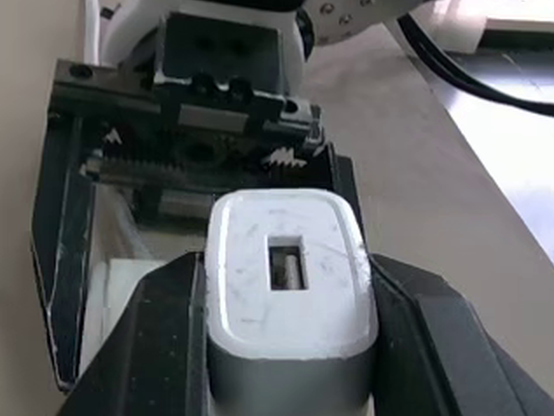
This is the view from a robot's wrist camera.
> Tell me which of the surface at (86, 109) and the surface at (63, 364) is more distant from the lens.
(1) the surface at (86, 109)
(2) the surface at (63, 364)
1
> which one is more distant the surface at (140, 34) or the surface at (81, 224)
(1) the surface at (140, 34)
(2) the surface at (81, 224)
1
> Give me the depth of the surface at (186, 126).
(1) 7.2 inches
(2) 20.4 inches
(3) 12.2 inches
1
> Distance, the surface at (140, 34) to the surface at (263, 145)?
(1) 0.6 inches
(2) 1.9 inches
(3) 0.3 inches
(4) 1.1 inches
2
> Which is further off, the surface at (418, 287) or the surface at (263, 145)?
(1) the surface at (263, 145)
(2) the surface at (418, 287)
1
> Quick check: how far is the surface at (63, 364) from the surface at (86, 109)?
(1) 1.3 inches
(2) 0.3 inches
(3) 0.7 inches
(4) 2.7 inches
4
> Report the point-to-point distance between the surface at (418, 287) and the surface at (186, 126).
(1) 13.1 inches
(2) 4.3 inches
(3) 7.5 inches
2
